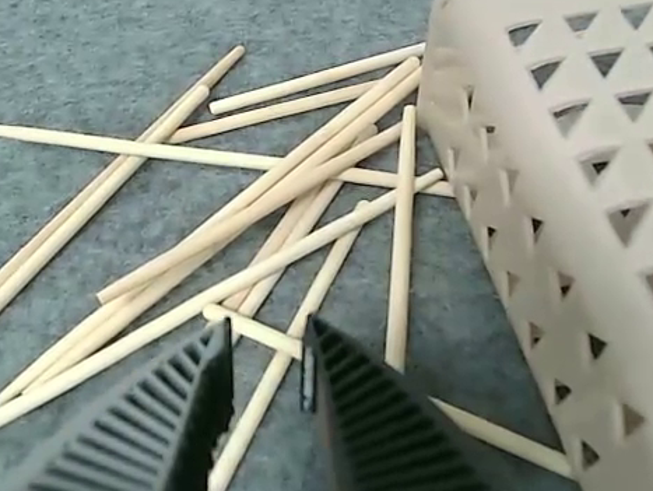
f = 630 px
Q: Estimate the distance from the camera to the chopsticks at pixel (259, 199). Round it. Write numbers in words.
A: twenty-three centimetres
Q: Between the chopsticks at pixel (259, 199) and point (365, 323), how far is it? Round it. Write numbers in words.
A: six centimetres
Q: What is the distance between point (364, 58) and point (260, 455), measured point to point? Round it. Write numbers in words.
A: eighteen centimetres
